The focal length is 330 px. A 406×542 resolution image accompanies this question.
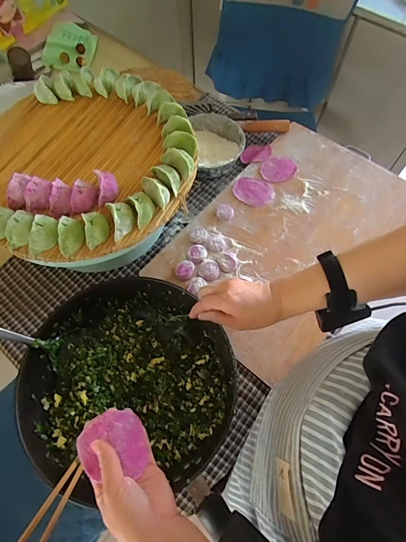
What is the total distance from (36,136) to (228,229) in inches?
15.88

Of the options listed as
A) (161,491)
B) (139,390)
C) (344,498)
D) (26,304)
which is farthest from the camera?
(26,304)

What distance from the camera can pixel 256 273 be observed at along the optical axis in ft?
2.12

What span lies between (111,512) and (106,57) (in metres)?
1.10

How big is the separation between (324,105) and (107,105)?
0.99m

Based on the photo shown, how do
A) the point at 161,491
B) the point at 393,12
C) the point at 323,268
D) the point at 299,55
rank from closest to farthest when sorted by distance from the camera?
the point at 161,491 → the point at 323,268 → the point at 393,12 → the point at 299,55

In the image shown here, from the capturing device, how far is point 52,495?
420mm

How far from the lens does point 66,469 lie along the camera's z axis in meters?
0.47

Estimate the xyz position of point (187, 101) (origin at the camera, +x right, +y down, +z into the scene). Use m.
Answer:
(-0.041, -0.444, 0.862)

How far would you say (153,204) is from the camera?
0.51m

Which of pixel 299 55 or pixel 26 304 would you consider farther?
pixel 299 55

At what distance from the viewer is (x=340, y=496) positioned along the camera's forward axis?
24.5 centimetres

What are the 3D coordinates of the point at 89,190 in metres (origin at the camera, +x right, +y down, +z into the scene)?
(-0.177, -0.126, 0.515)

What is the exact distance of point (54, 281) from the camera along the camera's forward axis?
0.67 meters

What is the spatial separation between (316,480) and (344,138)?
53.58 inches

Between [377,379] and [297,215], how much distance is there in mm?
488

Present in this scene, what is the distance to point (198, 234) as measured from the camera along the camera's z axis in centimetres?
67.9

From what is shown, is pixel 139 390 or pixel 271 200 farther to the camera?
pixel 271 200

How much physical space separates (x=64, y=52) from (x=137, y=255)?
2.221 feet

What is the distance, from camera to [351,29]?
1030 mm

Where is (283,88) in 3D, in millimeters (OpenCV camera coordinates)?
(309, -699, 1258)

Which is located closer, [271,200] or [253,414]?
[253,414]

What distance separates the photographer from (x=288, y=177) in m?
0.74
